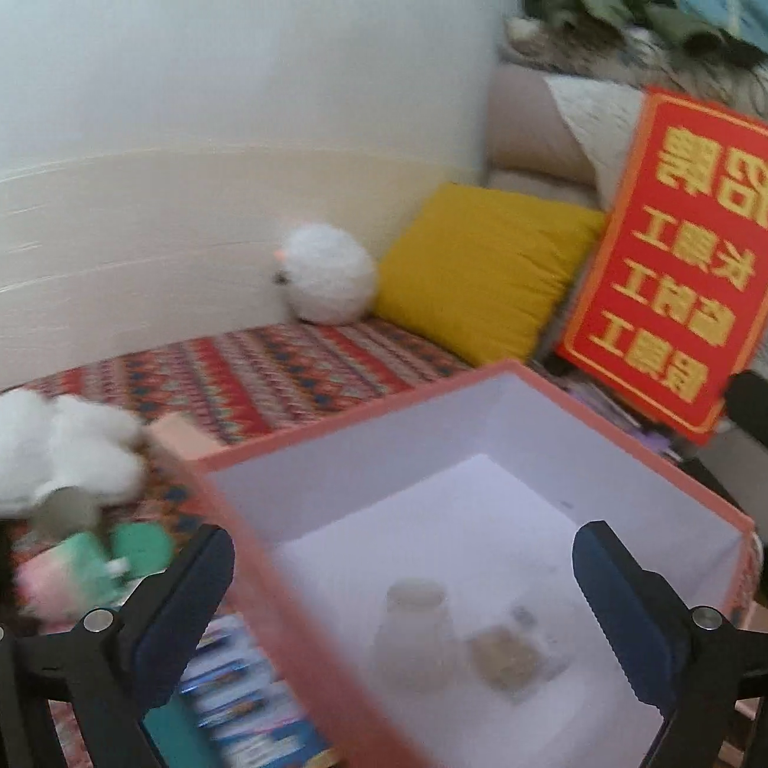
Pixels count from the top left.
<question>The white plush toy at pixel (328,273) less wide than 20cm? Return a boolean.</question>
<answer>True</answer>
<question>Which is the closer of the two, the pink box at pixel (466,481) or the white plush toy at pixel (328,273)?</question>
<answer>pink box</answer>
